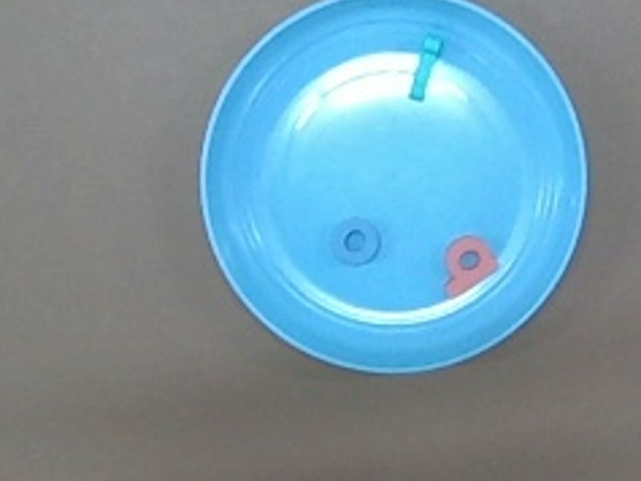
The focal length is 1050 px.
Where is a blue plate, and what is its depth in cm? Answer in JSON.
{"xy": [320, 109], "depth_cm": 55.1}
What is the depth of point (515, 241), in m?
0.559
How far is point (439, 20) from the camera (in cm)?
53.7
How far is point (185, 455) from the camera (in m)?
0.582
